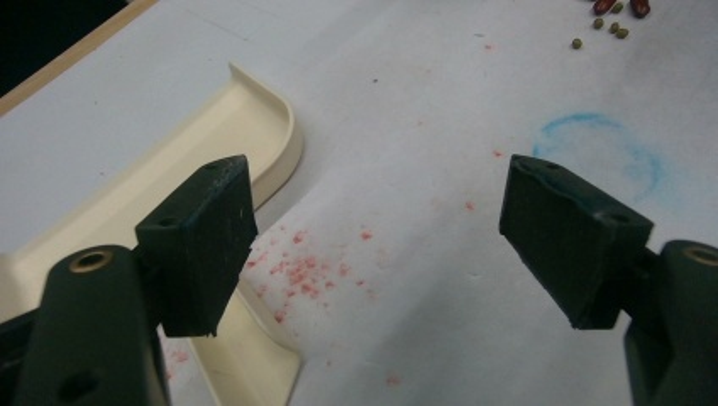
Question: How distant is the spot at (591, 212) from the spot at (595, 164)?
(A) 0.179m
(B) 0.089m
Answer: (B) 0.089m

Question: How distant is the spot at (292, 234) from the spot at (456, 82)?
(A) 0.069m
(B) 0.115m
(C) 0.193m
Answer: (B) 0.115m

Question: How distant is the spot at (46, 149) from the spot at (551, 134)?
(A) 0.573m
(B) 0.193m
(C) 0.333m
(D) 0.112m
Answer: (C) 0.333m

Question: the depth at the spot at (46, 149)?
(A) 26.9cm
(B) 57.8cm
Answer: (A) 26.9cm

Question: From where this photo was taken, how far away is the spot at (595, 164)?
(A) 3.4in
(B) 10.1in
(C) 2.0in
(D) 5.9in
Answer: (D) 5.9in

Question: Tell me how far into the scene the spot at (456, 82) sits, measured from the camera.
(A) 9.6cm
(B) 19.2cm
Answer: (B) 19.2cm

